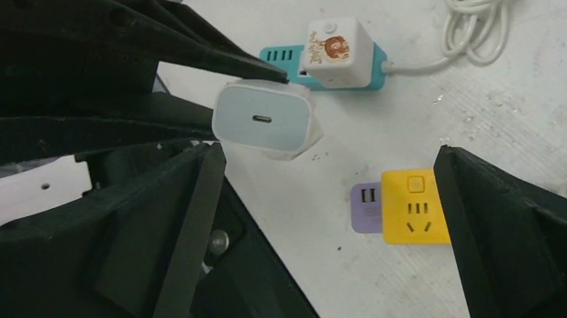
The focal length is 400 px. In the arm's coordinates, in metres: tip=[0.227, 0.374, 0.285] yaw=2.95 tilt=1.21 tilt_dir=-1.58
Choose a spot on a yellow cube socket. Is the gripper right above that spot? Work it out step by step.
Yellow cube socket: pixel (412, 213)
Where the gripper would land: (453, 197)
Offset right in the image ~ -0.018 m
Offset up in the image ~ -0.018 m
Image right, in the arm's axes = (cos(yaw), sin(yaw)) = (cos(2.95), sin(2.95)) = (-0.982, 0.190)
Image up, in the arm's axes = (-sin(yaw), cos(yaw)) = (-0.190, -0.982)
Move = offset right * image right + offset up * image up = -0.018 * (-0.982, 0.190) + (-0.018) * (-0.190, -0.982) = (0.021, 0.014) m
Goal = tip + move = (0.227, 0.374) + (0.021, 0.014) = (0.248, 0.388) m
Length of the move = sqrt(0.021**2 + 0.014**2) = 0.025 m
Lined up (within 0.02 m)? 0.025 >= 0.02, so no
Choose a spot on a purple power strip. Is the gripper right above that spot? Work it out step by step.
Purple power strip: pixel (364, 192)
Where the gripper would land: (453, 197)
Offset right in the image ~ -0.092 m
Offset up in the image ~ 0.008 m
Image right, in the arm's axes = (cos(yaw), sin(yaw)) = (cos(2.95), sin(2.95)) = (-0.982, 0.190)
Image up, in the arm's axes = (-sin(yaw), cos(yaw)) = (-0.190, -0.982)
Move = offset right * image right + offset up * image up = -0.092 * (-0.982, 0.190) + 0.008 * (-0.190, -0.982) = (0.089, -0.025) m
Goal = tip + move = (0.227, 0.374) + (0.089, -0.025) = (0.316, 0.349) m
Length of the move = sqrt(0.089**2 + (-0.025)**2) = 0.092 m
Lined up (within 0.02 m)? 0.092 >= 0.02, so no
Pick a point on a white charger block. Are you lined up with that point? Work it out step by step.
White charger block: pixel (338, 54)
Where the gripper would land: (453, 197)
Offset right in the image ~ -0.082 m
Offset up in the image ~ 0.131 m
Image right, in the arm's axes = (cos(yaw), sin(yaw)) = (cos(2.95), sin(2.95)) = (-0.982, 0.190)
Image up, in the arm's axes = (-sin(yaw), cos(yaw)) = (-0.190, -0.982)
Move = offset right * image right + offset up * image up = -0.082 * (-0.982, 0.190) + 0.131 * (-0.190, -0.982) = (0.056, -0.144) m
Goal = tip + move = (0.227, 0.374) + (0.056, -0.144) = (0.283, 0.230) m
Length of the move = sqrt(0.056**2 + (-0.144)**2) = 0.155 m
Lined up (within 0.02 m)? 0.155 >= 0.02, so no
